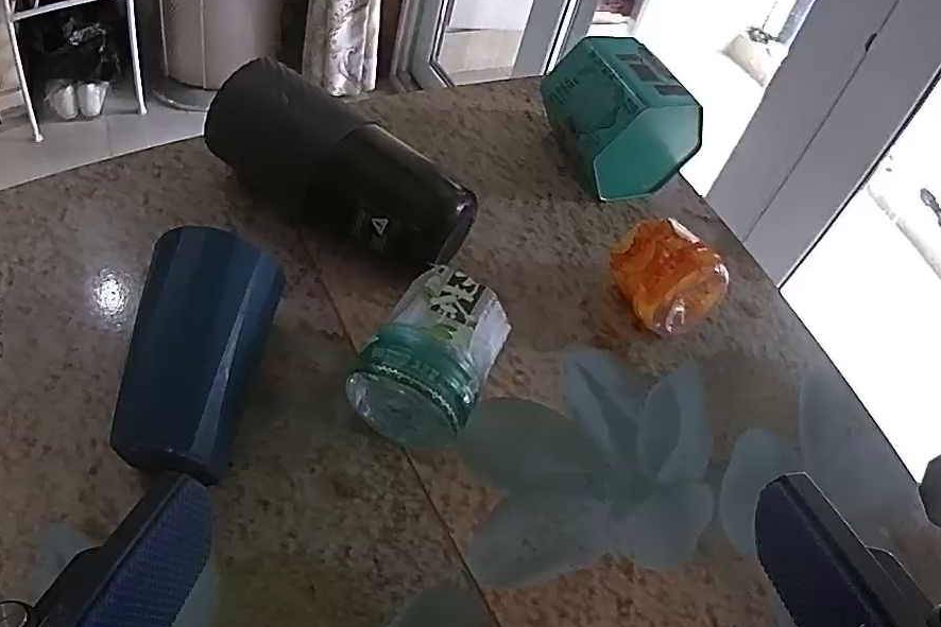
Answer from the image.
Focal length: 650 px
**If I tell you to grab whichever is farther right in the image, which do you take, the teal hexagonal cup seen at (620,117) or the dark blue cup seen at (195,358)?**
the teal hexagonal cup

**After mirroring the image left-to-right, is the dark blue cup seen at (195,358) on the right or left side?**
right

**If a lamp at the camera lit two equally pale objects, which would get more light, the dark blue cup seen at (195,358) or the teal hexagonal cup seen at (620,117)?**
the dark blue cup

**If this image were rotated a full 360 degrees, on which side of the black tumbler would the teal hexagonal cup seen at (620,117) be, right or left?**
right

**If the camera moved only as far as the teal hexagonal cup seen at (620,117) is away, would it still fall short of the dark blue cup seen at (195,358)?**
no

